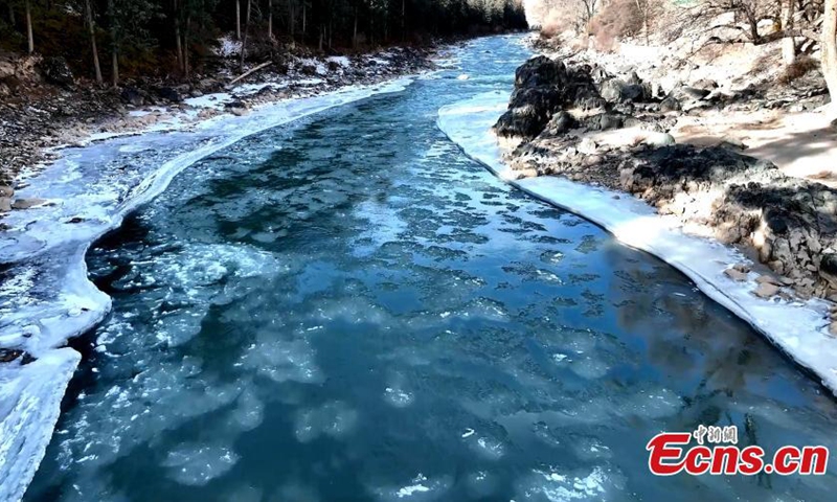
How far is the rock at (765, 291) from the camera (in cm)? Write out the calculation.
Endpoints: (755, 287), (777, 293)
Real size ≈ 31.7 cm
Size in pixels = √((777 − 755)² + (293 − 287)²) = 23 px
Focal length ≈ 530 px
Distance = focal length × real size ÷ size in pixels = 530 × 31.7 ÷ 23 = 730.5 cm
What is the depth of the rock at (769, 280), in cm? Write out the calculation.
Endpoints: (755, 280), (780, 283)
Real size ≈ 35.8 cm
Size in pixels = √((780 − 755)² + (283 − 280)²) = 25 px
Distance = focal length × real size ÷ size in pixels = 530 × 35.8 ÷ 25 = 759.0 cm
